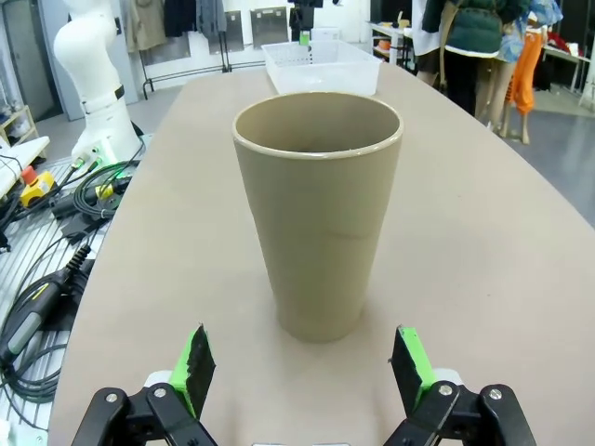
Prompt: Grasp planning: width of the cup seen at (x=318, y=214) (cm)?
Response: 7.1

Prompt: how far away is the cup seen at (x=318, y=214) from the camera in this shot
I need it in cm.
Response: 15.1

